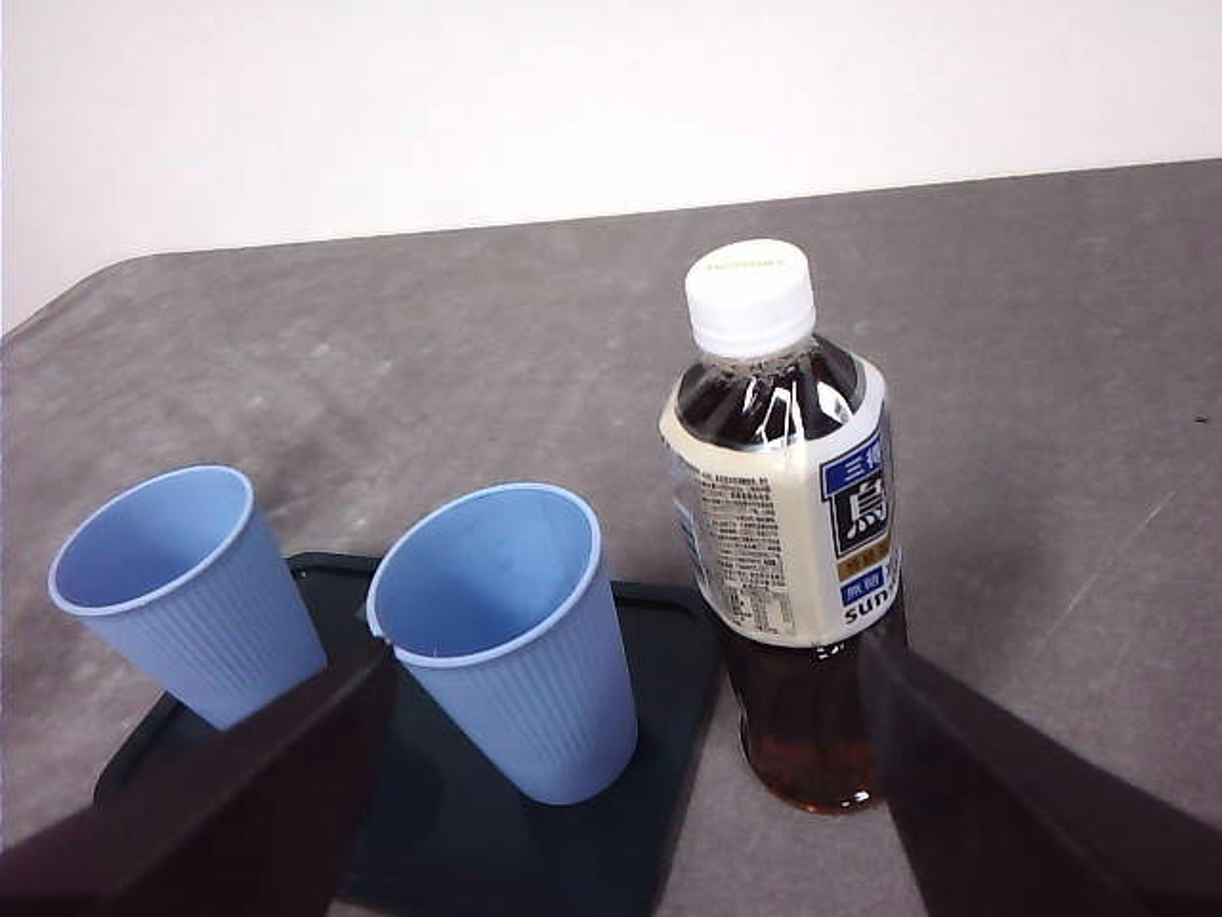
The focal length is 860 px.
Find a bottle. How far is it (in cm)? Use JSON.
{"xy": [774, 428], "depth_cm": 21.0}
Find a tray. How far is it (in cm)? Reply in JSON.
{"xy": [451, 841], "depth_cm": 33.1}
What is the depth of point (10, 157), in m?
0.869
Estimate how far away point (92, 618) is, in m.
0.318
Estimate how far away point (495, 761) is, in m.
0.315
